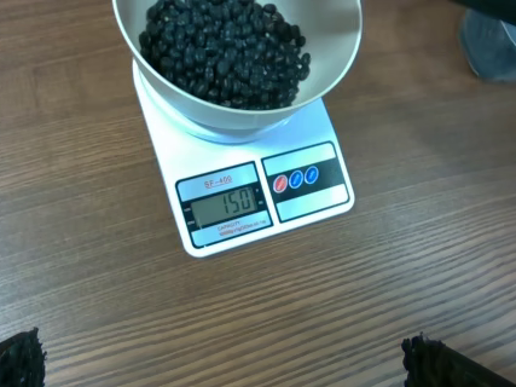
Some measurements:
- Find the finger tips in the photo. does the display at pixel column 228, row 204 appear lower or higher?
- higher
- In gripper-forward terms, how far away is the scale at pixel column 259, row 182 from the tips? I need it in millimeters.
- approx. 229 mm
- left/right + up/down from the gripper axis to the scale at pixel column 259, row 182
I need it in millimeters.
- right 20 mm; down 42 mm
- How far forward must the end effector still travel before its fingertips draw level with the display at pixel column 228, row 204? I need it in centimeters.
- approx. 21.5 cm
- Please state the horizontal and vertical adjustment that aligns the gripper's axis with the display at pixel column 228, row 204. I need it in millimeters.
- left 5 mm; down 56 mm
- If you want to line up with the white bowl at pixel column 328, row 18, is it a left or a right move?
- right
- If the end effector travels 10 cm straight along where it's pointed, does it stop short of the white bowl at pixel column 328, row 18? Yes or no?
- yes
